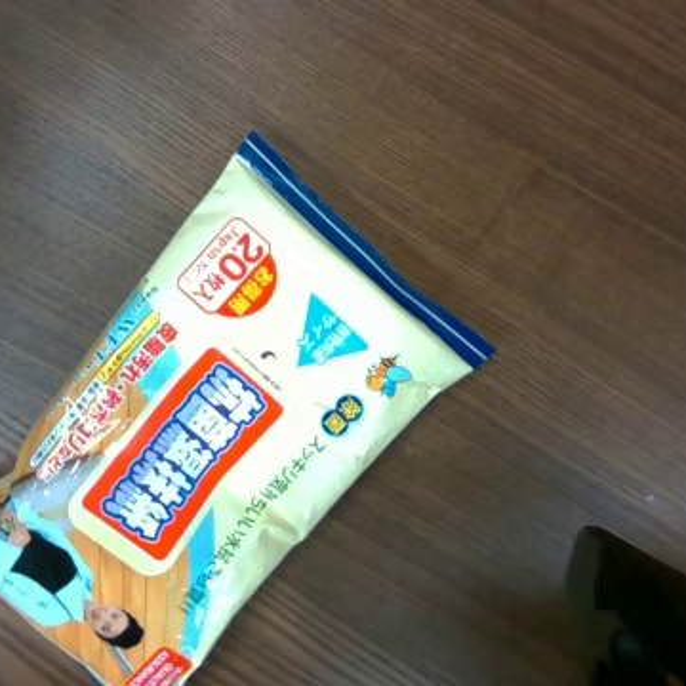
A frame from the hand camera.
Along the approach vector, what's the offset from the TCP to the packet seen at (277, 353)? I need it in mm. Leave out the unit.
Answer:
158
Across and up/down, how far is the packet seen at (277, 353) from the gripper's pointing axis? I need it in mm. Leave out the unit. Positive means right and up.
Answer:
10, -44
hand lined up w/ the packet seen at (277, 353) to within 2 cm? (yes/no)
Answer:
no
